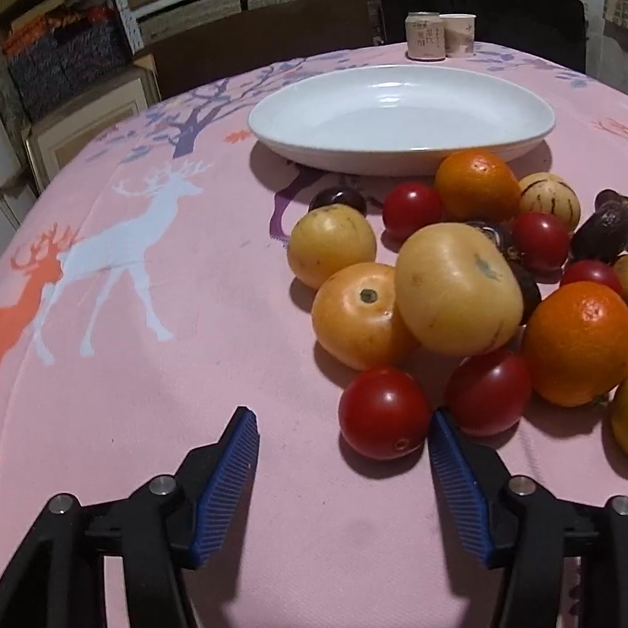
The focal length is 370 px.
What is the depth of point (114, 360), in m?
0.160
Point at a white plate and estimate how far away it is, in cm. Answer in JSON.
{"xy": [393, 119], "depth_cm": 29.2}
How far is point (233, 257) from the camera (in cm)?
20.1
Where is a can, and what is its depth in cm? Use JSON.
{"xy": [425, 28], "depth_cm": 43.8}
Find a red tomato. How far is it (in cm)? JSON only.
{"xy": [382, 409], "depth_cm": 10.6}
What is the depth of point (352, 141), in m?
0.267
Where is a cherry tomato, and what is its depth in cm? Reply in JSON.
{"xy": [488, 393], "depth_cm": 10.6}
